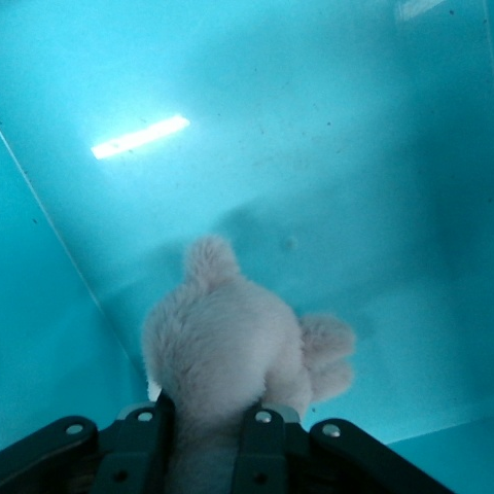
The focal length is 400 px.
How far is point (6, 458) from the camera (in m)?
0.101
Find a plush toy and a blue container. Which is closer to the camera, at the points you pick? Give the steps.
Plush toy: at (227, 347), depth ~ 13.4 cm
Blue container: at (372, 146), depth ~ 18.6 cm
Depths: 13.4 < 18.6
Closer to the camera: plush toy
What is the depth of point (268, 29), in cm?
16.9
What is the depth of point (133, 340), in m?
0.227
